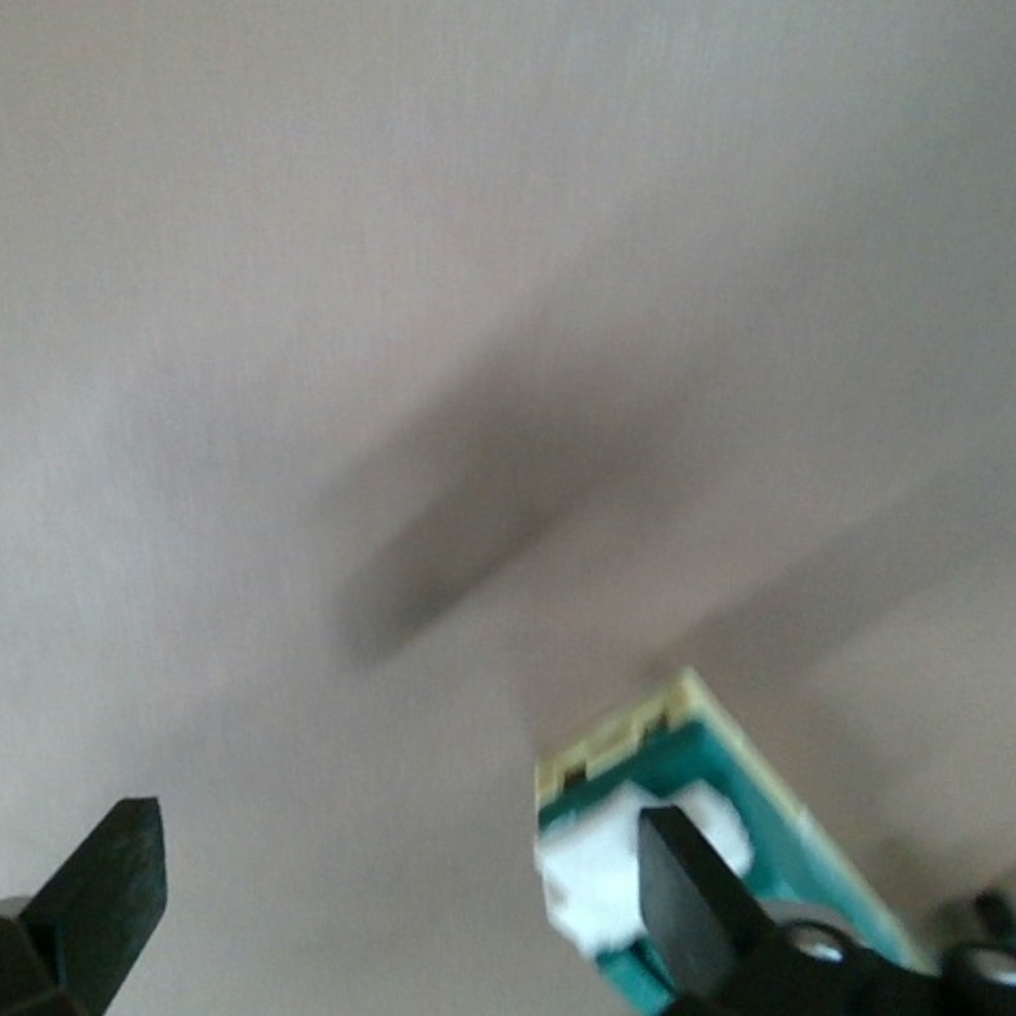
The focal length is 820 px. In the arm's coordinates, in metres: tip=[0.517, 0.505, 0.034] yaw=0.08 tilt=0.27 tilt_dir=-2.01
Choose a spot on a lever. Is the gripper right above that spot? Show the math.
Lever: pixel (591, 873)
Going straight down, the gripper lands at: (431, 710)
Error right in the picture ≈ 0.037 m
Error up in the picture ≈ -0.013 m
Picture right, in the arm's axes = (cos(yaw), sin(yaw)) = (cos(0.08), sin(0.08)) = (0.997, 0.080)
Picture up, in the arm's axes = (-sin(yaw), cos(yaw)) = (-0.080, 0.997)
Move = error right × picture right + error up × picture up = 0.037 × (0.997, 0.080) + (-0.013) × (-0.080, 0.997) = (0.038, -0.010) m
New position = tip + move = (0.517, 0.505) + (0.038, -0.010) = (0.555, 0.495) m
Distance to move = √(0.038² + (-0.010)²) = 0.039 m
Lined up (within 0.02 m)? 0.039 ≥ 0.02, so no
